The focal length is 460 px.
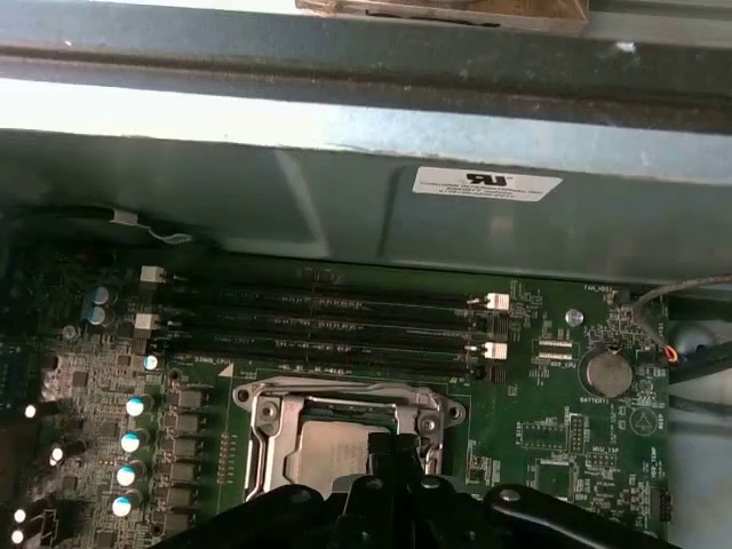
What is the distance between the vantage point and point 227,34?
0.199ft

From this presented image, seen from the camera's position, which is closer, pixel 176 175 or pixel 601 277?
pixel 176 175

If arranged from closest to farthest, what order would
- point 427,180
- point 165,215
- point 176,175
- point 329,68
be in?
point 329,68 < point 427,180 < point 176,175 < point 165,215

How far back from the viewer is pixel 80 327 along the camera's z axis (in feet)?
0.674

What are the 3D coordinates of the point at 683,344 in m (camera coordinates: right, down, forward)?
(0.155, 0.032, 0.218)

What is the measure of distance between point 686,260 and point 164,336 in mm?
206

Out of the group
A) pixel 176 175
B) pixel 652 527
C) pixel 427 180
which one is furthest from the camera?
pixel 652 527

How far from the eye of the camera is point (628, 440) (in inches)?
7.86

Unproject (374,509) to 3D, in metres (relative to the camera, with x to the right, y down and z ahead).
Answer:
(0.002, 0.050, 0.098)

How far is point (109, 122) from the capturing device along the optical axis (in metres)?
0.061

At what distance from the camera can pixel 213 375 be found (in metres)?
0.203

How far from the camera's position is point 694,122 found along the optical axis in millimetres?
61

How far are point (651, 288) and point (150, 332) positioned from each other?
22.1cm

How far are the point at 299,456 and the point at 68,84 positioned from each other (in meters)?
0.166

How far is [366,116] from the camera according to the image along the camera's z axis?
0.199ft

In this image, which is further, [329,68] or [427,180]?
[427,180]

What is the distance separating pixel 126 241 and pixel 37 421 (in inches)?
3.46

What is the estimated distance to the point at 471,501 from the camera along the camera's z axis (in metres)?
0.102

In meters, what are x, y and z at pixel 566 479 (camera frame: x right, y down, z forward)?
(0.089, 0.088, 0.198)

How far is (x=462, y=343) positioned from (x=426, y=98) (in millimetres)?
154

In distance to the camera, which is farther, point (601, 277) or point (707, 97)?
point (601, 277)

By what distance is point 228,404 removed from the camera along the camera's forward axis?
201 millimetres

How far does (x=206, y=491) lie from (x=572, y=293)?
0.610 feet
